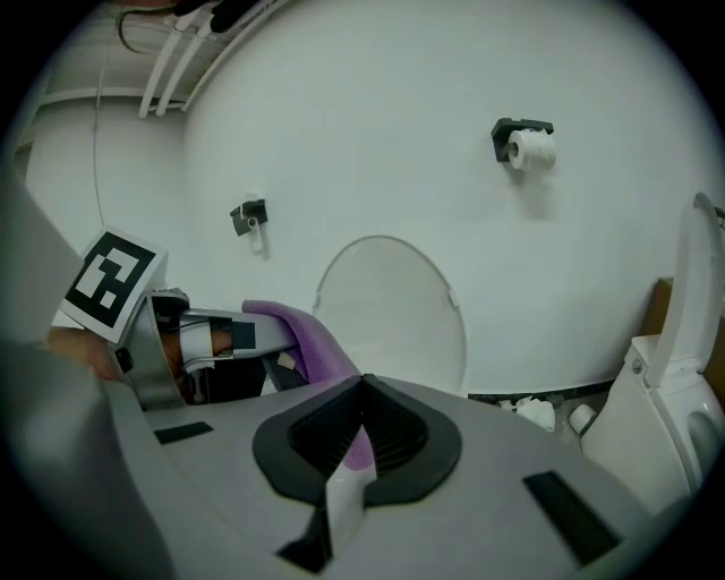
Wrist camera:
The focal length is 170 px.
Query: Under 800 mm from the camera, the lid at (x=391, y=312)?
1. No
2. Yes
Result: 2. Yes
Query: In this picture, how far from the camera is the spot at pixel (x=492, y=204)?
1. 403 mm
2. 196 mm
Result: 1. 403 mm
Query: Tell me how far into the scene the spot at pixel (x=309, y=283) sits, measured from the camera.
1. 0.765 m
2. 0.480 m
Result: 1. 0.765 m
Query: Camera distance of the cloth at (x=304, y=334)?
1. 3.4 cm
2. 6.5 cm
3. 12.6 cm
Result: 3. 12.6 cm
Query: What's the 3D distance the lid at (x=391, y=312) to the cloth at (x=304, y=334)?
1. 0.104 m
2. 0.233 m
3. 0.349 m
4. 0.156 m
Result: 2. 0.233 m
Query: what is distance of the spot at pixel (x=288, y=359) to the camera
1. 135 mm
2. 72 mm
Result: 1. 135 mm
